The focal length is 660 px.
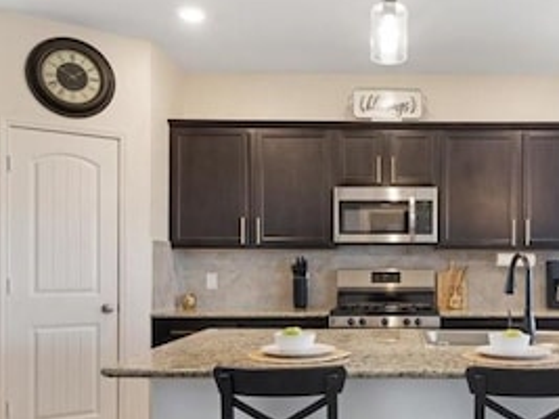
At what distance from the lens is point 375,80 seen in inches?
203

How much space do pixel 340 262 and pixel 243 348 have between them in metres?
2.57

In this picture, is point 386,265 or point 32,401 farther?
point 386,265

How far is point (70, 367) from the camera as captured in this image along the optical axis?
4.28 metres

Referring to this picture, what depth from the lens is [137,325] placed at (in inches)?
177

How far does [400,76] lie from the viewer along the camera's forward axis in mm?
5099

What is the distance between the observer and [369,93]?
4.94 meters

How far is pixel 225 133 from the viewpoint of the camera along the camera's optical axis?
16.2ft

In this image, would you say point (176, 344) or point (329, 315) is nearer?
point (176, 344)

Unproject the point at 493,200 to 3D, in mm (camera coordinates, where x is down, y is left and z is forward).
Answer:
(-71, -1554, 4633)

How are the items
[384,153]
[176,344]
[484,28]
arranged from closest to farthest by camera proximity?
[176,344] < [484,28] < [384,153]

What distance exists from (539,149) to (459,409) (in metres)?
2.91

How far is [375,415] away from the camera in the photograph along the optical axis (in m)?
2.28

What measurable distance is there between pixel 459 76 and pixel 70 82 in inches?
108

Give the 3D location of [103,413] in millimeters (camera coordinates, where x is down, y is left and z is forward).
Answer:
(1320, 1103, 4379)

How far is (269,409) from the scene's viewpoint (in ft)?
7.68

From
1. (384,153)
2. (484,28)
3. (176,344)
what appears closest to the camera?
(176,344)

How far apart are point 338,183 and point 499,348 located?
2.82m

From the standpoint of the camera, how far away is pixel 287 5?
3.92 m

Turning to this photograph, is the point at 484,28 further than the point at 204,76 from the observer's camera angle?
No

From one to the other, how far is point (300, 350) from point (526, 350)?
0.75 meters

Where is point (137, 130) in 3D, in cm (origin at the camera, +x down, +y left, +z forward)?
(-50, 89, 457)

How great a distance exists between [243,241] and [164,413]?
2558mm
